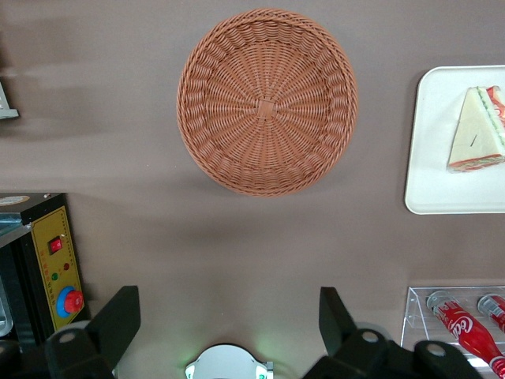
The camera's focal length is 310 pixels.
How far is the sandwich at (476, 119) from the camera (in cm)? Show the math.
Real span ≈ 14.2 cm
Edge pixels: (476, 87), (476, 169)
Span in the image = 169 - 87 = 82 px
Depth = focal length × real span / span in the image = 310 × 14.2 / 82 = 53.7 cm
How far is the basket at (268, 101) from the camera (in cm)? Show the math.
Real span ≈ 28.7 cm
Edge pixels: (178, 97), (356, 107)
Span in the image = √((356 - 178)² + (107 - 97)²) = 178 px
Depth = focal length × real span / span in the image = 310 × 28.7 / 178 = 50.0 cm
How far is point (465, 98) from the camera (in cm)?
53.1
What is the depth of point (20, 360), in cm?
10.0
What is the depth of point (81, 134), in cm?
56.8
